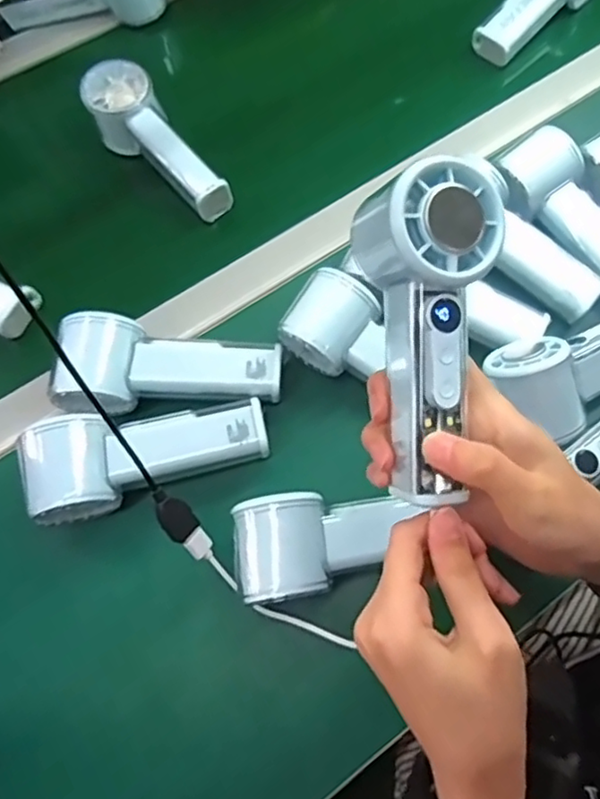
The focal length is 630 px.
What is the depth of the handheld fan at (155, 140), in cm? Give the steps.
Opposite edges: (96, 64), (211, 222)
Actual span: about 16.3 cm
Span in pixels = sqrt((211 - 96)^2 + (222 - 64)^2) = 195 px
Depth = focal length * actual span / span in pixels = 630 * 16.3 / 195 = 52.7 cm
